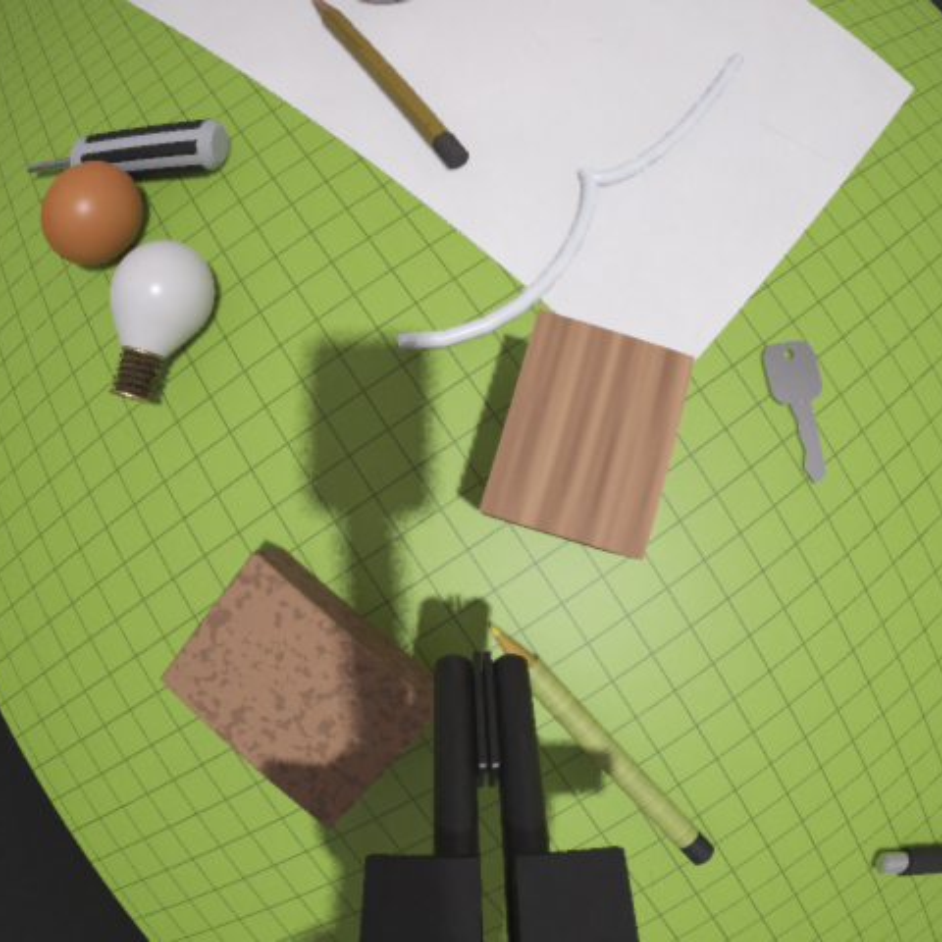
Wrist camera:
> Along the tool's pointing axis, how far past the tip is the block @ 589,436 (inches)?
Approx. 1.4 in.
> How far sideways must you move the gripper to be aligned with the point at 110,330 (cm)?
14.3 cm to the left, roughly.
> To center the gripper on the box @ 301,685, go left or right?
Left, no doubt.
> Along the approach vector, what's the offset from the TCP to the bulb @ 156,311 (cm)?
Estimated 9.5 cm.
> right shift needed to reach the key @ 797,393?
Yes.
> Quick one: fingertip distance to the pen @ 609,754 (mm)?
roughly 82 mm
